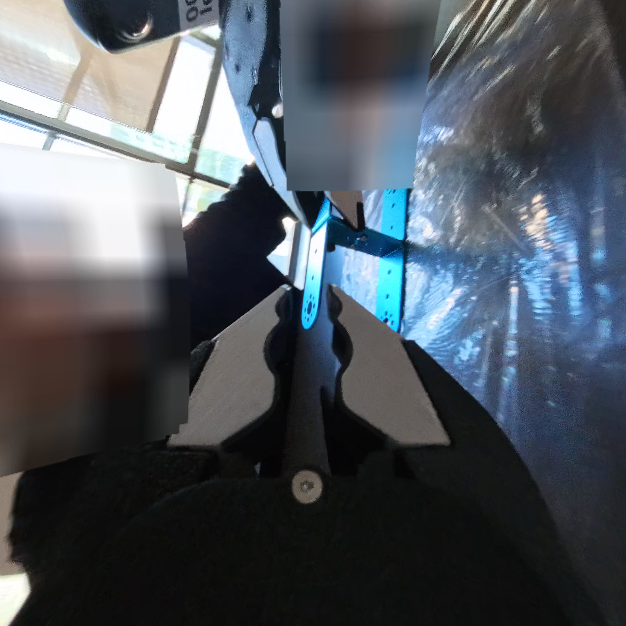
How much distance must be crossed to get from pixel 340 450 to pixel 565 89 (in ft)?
0.731

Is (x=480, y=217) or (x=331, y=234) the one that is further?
(x=331, y=234)

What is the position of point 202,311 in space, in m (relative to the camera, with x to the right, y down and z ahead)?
(-0.165, -0.003, 0.398)

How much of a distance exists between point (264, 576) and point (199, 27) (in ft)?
0.852

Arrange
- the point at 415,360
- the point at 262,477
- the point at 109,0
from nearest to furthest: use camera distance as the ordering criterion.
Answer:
the point at 415,360, the point at 109,0, the point at 262,477

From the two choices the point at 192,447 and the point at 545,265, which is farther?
the point at 545,265

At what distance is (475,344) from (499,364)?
1.3 cm

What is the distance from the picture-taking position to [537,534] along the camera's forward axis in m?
0.049

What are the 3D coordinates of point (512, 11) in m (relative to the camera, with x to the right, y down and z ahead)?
(0.096, -0.145, 0.132)

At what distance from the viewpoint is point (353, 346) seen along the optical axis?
93 millimetres

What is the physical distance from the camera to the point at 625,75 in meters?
0.087

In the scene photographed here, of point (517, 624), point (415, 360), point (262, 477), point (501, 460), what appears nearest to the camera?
point (517, 624)

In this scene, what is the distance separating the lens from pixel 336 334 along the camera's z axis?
112mm

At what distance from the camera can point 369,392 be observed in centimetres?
7.5

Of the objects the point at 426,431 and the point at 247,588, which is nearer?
the point at 247,588

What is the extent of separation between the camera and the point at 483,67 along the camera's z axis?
5.62 inches

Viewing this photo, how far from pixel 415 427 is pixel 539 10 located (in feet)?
0.602

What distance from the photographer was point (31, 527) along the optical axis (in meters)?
0.272

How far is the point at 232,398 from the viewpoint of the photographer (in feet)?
0.241

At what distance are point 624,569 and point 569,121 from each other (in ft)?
0.455

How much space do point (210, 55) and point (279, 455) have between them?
300.6 cm

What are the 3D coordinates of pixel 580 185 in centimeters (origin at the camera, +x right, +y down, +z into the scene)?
(9.1, -4.3, 9.3)

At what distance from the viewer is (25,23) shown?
58.77 inches
